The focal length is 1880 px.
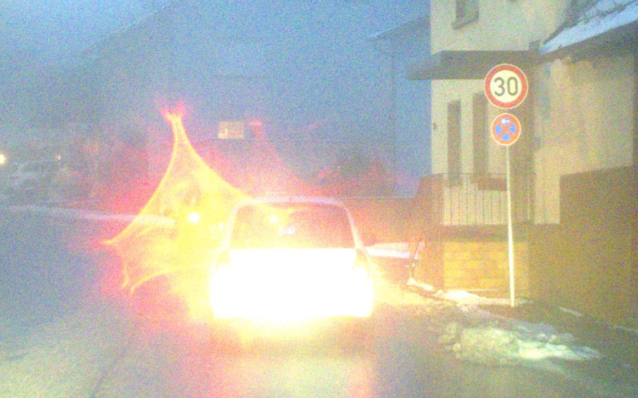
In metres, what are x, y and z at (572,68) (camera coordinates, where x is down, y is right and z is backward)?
(-1.71, 3.36, -24.89)

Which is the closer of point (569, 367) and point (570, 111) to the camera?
point (569, 367)

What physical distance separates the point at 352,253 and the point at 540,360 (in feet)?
6.98

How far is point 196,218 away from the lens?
1186 inches

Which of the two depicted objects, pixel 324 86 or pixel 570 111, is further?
pixel 324 86

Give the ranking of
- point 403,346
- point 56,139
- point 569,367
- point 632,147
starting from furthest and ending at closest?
point 56,139
point 632,147
point 403,346
point 569,367

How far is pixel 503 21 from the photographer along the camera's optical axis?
2867cm

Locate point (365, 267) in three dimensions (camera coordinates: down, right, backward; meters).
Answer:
(0.63, 0.43, -17.28)

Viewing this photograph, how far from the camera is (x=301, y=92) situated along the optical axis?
65.8 metres

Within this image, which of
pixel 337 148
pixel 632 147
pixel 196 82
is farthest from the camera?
pixel 196 82

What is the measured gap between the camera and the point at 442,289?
26516 millimetres

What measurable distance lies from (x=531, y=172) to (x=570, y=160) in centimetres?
54

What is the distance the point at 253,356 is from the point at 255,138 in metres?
39.7

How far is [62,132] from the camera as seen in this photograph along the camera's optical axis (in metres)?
73.9

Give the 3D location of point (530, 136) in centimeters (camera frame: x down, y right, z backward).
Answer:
(-81, 276, -2453)

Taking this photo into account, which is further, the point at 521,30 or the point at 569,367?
the point at 521,30

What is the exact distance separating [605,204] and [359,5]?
43607mm

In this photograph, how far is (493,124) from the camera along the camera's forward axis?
80.8 feet

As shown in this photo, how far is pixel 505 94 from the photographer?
24.6 m

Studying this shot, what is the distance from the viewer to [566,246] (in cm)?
2453

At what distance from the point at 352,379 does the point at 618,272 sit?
257 inches

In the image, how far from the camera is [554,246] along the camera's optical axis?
24692mm

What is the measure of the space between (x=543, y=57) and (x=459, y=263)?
3.12 meters
